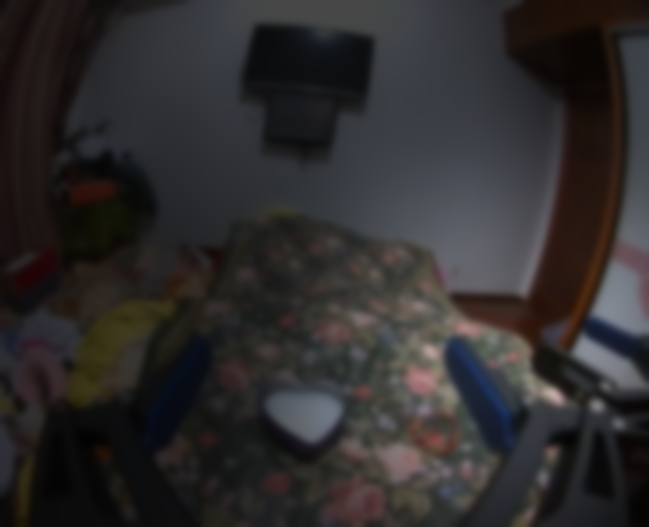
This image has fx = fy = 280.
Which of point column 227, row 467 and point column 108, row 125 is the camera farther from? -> Point column 108, row 125.
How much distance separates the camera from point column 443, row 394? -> 0.33 m.
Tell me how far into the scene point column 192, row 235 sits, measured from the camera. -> 1.67 m.
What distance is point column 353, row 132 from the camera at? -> 1.52 m.
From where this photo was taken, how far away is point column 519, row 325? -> 1.73 m.
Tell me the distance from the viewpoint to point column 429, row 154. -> 1.59 m.
